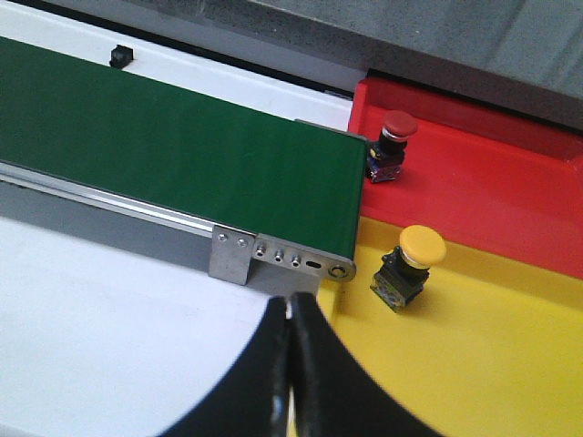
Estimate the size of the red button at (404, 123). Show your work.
True span ≈ 3.4 cm
Edge pixels: (383, 123), (416, 123)
Span in the image = 416 - 383 = 33 px
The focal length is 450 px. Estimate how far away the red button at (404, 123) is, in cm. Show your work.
Distance = focal length × true span / span in the image = 450 × 3.4 / 33 = 46.4 cm
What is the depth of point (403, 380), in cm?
35.8
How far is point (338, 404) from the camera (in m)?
0.068
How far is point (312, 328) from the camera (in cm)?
9.3
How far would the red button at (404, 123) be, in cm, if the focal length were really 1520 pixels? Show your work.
Distance = focal length × true span / span in the image = 1520 × 3.4 / 33 = 156.6 cm
